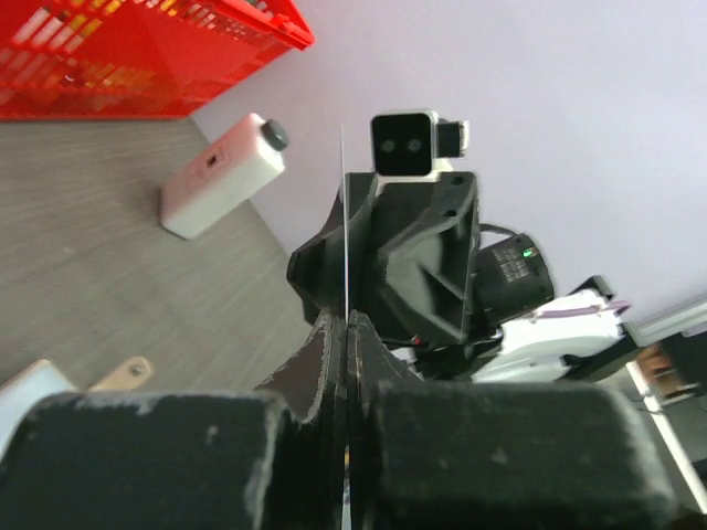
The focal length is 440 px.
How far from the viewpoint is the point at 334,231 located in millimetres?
212

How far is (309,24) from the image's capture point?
0.662 meters

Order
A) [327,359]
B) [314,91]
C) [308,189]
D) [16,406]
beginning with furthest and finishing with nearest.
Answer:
[308,189], [314,91], [16,406], [327,359]

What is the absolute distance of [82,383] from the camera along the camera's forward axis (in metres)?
0.342

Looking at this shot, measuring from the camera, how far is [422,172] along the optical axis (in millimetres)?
291

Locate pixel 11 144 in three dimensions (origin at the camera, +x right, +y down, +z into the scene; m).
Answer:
(-0.317, -0.114, 0.396)

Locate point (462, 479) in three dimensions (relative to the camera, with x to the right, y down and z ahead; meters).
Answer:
(0.007, 0.015, 0.030)

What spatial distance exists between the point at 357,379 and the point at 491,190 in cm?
65.9

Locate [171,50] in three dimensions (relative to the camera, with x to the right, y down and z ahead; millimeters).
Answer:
(-184, -219, 433)

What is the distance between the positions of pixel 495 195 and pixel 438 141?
442 millimetres

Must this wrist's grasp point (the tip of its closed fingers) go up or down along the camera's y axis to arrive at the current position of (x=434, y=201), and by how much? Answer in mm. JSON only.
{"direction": "up", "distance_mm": 54}

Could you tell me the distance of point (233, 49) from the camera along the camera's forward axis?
1.656ft

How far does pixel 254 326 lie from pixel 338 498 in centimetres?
51.9

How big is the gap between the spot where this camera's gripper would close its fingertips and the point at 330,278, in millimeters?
51

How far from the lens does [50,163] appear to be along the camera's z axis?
422 millimetres

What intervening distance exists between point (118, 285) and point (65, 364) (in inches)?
4.00

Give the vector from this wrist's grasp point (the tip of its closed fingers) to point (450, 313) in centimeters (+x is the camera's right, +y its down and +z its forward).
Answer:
(5.1, 0.4, 6.6)

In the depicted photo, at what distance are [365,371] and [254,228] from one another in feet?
2.121

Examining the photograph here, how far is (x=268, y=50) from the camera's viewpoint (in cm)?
56.9

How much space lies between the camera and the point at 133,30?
1.193 ft

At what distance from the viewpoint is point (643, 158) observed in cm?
63.6

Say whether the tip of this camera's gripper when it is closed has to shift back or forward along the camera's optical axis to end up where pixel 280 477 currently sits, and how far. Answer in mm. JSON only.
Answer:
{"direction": "back", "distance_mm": 113}

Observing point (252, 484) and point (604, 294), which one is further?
point (604, 294)

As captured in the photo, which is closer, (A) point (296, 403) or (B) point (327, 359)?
(A) point (296, 403)

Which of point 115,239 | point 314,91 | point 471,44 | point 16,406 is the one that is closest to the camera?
point 16,406

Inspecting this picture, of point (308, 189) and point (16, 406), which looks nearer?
point (16, 406)

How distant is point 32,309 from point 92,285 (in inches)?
2.40
